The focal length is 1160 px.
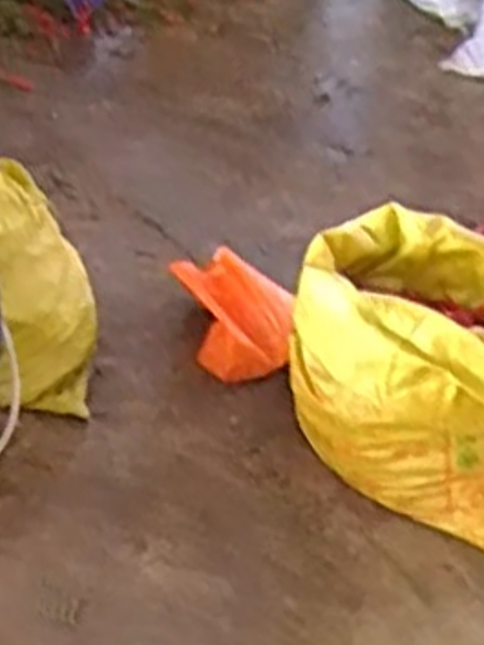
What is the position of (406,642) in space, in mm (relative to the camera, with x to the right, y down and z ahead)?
(218, 426, 1549)

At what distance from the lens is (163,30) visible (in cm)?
281.0

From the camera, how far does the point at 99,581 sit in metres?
1.604

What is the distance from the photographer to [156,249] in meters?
2.165

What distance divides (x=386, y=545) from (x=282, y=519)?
0.501 ft

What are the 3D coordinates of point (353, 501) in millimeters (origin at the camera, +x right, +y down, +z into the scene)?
(164, 266, 1731)

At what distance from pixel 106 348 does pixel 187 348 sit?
139 mm

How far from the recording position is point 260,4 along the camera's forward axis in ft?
9.385

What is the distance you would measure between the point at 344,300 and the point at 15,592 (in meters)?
0.608

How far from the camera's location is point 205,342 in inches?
75.82

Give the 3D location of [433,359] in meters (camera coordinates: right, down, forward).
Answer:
(0.249, 0.049, 1.541)

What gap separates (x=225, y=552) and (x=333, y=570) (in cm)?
15.4

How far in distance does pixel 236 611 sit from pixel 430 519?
1.010 ft

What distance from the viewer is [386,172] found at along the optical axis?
2.393 meters

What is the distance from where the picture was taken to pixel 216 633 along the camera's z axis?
154.7cm

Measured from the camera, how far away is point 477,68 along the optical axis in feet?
8.966

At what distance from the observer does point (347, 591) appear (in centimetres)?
161.0
